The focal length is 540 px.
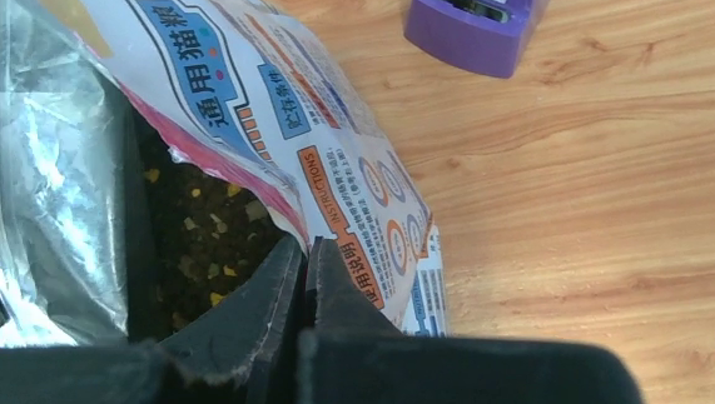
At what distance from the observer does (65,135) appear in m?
0.160

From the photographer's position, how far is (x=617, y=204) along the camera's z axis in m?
0.409

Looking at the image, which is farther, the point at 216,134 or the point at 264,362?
the point at 216,134

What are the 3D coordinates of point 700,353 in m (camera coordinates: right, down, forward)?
(0.240, 0.106, 0.393)

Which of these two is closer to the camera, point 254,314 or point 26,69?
point 254,314

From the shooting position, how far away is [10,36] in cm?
15.4

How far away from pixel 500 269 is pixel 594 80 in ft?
0.530

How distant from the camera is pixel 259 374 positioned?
0.212ft

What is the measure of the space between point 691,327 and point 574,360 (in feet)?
1.413

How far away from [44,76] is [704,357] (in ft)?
1.436

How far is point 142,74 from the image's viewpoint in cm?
14.1

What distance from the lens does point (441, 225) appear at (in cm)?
42.2

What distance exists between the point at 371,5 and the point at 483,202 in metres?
0.186

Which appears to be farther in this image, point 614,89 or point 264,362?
point 614,89

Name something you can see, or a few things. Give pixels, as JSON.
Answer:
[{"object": "pet food", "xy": [200, 238]}, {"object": "bag", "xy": [272, 103]}]

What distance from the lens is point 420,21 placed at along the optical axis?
40.1 cm

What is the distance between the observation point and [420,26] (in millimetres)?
406

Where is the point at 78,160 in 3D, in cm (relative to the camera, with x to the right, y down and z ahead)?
(-8.7, -1.3, 16.1)
